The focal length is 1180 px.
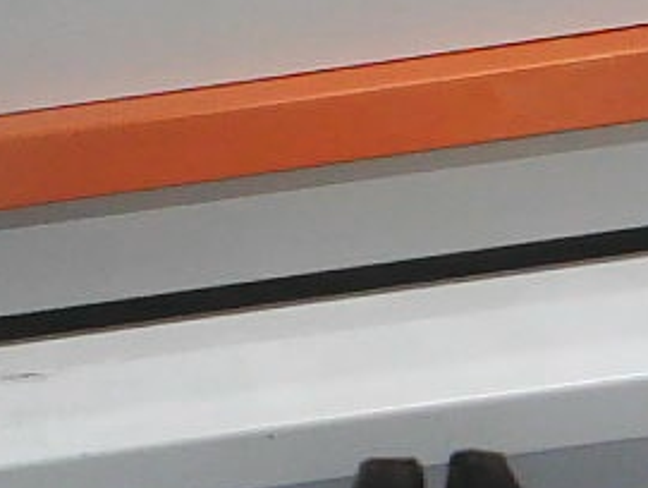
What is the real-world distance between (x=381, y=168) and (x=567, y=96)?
59 mm

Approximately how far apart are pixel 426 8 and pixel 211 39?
64 mm

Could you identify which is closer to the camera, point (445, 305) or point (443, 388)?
point (443, 388)

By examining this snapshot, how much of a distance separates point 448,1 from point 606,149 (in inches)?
2.60

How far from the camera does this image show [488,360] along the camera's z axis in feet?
1.11

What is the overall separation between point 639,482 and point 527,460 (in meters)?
0.03

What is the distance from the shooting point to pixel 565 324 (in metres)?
0.35

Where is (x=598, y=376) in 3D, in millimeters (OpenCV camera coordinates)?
(76, 37, 323)

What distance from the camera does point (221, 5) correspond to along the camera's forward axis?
13.67 inches

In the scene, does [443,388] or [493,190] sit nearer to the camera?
[443,388]

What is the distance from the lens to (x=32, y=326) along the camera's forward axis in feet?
1.31

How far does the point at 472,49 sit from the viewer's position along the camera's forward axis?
1.155 ft

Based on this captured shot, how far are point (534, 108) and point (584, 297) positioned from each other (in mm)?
63

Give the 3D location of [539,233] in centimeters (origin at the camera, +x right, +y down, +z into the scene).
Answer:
(6.8, -0.3, 37.0)

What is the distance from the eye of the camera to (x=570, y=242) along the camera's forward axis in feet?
1.26

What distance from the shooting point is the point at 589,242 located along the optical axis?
0.38 meters

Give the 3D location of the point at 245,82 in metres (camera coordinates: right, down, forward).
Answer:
(-0.024, -0.048, 0.356)

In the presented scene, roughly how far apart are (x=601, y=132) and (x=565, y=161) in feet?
0.04

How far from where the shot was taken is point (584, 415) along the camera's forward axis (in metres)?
0.33

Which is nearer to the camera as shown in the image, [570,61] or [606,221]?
[570,61]

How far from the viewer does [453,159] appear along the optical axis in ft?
1.15
